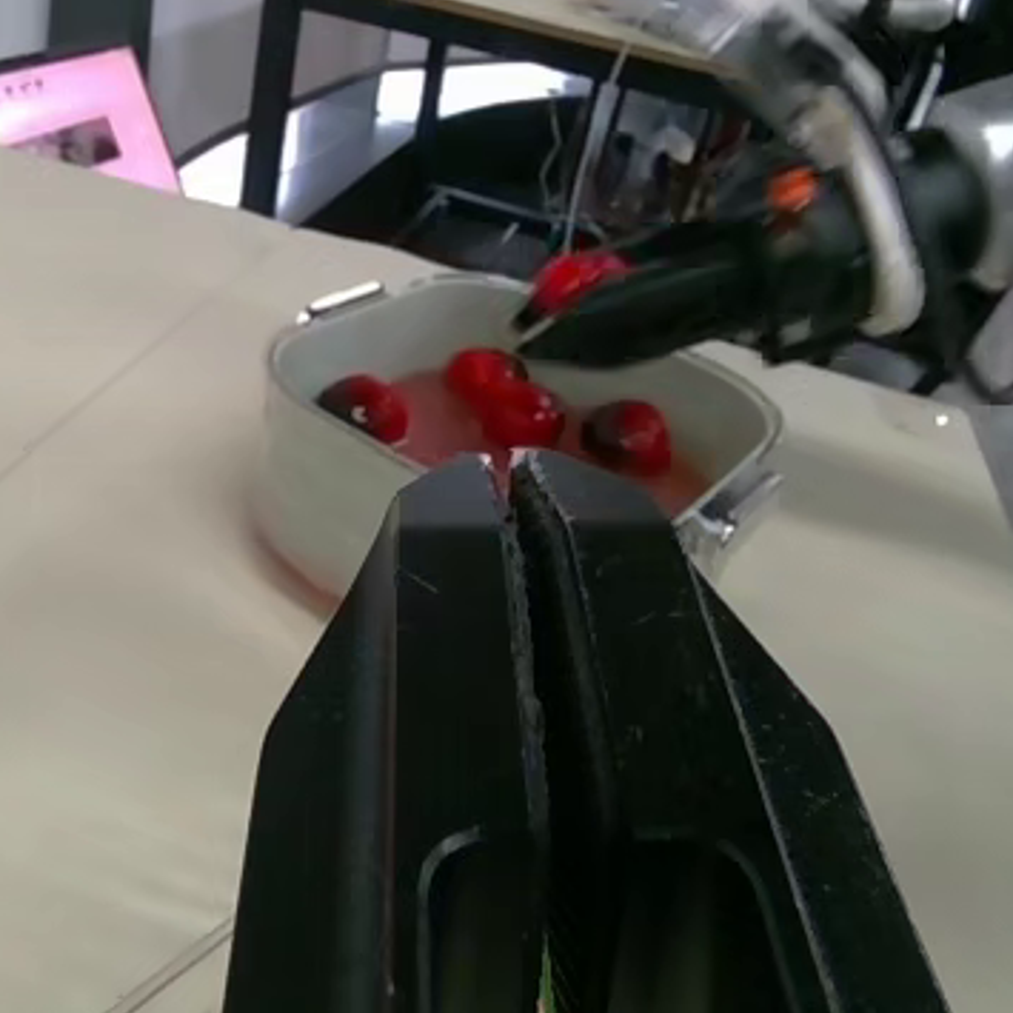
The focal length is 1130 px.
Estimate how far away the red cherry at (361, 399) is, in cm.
38.1
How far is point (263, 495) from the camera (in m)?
0.38
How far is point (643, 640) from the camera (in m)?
0.07
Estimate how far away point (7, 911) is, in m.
0.26
